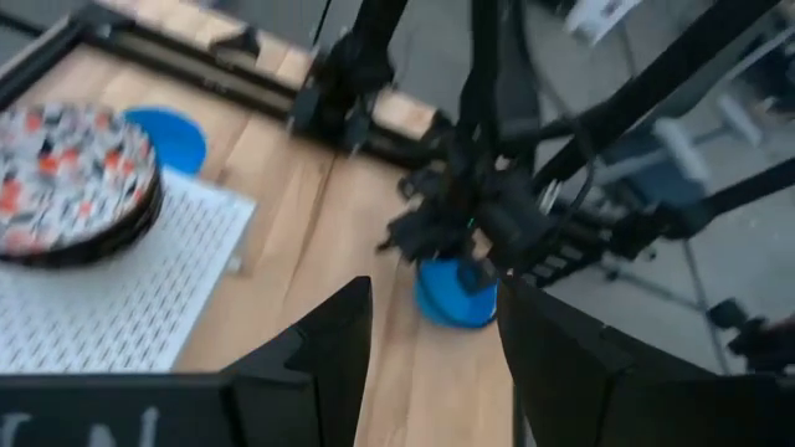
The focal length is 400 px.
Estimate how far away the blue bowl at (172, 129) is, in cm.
52.2
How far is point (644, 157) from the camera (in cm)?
146.4
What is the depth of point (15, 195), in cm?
28.3
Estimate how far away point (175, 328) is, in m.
0.317
